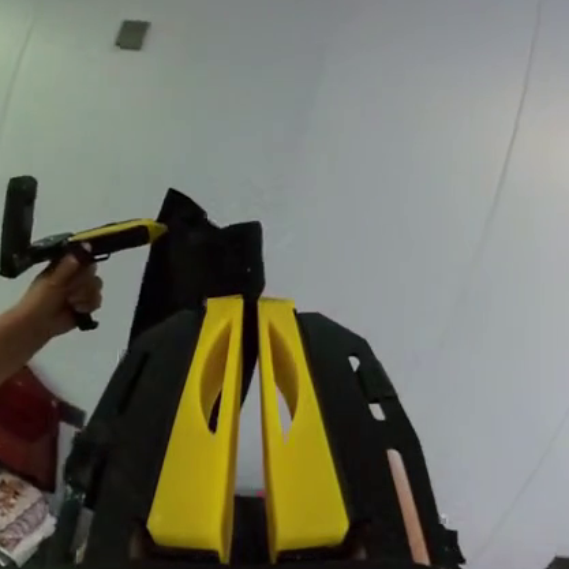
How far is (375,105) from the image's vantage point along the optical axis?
111.2 cm

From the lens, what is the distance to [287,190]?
1.174 meters

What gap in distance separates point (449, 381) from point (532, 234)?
1.863 feet

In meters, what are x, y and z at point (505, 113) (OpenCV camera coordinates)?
(0.729, -0.564, 1.074)

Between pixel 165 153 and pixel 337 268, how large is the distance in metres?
0.678

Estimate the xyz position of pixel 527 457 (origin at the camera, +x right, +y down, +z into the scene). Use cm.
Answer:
(96.0, 64.3, 121.4)

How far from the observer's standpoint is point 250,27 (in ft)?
3.628

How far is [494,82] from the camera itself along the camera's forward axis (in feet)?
3.482

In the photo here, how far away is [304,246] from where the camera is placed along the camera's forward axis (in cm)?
119.2

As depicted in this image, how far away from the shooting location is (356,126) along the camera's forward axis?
3.696ft

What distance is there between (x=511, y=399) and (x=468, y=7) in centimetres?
135.9

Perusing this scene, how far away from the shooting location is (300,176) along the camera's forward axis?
1.164 metres

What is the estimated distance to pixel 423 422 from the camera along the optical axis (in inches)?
48.36

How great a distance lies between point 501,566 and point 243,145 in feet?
6.789

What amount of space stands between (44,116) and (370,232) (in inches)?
50.19

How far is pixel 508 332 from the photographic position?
1.166 metres

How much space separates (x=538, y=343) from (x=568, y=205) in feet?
1.582

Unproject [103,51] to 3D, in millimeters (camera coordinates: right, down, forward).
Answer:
(-641, -871, 1151)
